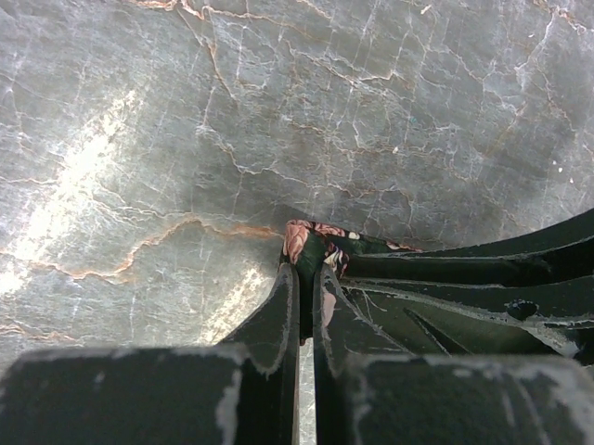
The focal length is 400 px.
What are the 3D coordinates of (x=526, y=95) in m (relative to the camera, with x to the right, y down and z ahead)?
(0.136, -0.075, 0.230)

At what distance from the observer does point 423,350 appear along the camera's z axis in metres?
0.16

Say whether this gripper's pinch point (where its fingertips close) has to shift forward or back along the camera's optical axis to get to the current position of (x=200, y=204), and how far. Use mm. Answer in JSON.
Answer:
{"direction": "forward", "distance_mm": 41}

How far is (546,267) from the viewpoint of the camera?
149 mm

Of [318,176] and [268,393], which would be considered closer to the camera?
[268,393]

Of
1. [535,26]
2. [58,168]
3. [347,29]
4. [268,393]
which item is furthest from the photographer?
[535,26]

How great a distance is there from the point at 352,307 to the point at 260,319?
2.3cm

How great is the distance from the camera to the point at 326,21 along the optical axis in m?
0.19

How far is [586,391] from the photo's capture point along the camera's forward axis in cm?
3.1

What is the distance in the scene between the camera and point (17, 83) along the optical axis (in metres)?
0.16

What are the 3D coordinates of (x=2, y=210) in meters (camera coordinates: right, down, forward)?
(-0.121, -0.005, 0.168)

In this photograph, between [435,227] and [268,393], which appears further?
[435,227]

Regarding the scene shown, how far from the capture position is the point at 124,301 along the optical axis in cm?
19.0

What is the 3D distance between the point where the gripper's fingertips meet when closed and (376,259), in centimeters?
4.9

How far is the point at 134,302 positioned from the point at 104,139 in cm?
7.5

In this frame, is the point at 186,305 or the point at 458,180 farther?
the point at 458,180

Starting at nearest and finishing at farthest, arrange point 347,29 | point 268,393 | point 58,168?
point 268,393 < point 58,168 < point 347,29

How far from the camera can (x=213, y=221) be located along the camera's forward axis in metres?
0.19

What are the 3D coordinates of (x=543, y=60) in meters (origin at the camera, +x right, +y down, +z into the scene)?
(0.145, -0.095, 0.228)

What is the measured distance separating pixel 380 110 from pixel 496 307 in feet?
0.38

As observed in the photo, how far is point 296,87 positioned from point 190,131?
0.176ft

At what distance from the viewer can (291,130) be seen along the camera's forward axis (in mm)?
195

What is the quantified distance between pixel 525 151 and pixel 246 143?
6.70 inches

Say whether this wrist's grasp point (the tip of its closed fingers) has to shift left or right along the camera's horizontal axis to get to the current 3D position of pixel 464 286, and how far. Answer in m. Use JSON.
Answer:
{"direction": "right", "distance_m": 0.060}

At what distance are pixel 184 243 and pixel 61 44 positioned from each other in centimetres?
9.5

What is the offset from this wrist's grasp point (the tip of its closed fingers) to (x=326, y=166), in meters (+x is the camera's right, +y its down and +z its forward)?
(0.011, -0.047, 0.054)

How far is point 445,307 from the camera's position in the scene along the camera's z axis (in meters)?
0.15
